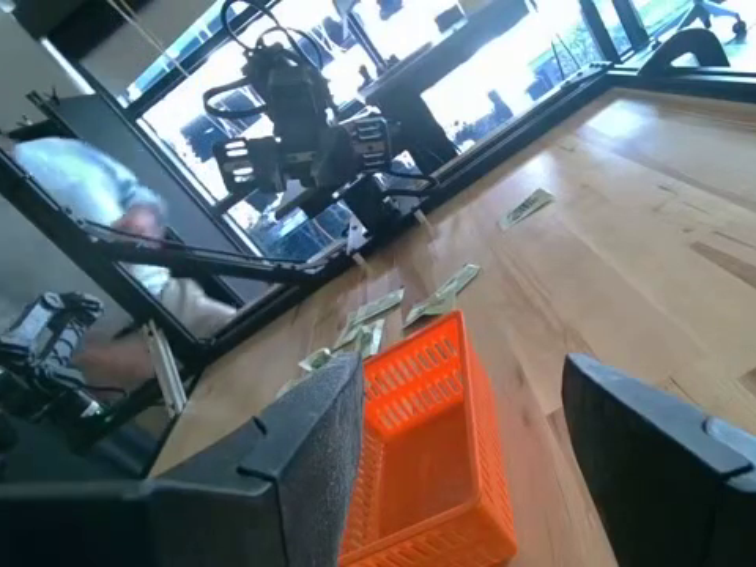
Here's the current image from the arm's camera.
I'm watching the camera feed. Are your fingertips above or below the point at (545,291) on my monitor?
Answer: below
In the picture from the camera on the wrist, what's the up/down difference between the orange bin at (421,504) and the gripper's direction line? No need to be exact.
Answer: 17cm down
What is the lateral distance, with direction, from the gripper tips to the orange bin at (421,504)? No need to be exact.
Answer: 1cm left
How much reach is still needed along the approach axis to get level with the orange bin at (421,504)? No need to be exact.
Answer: 14cm
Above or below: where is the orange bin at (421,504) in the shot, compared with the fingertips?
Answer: below
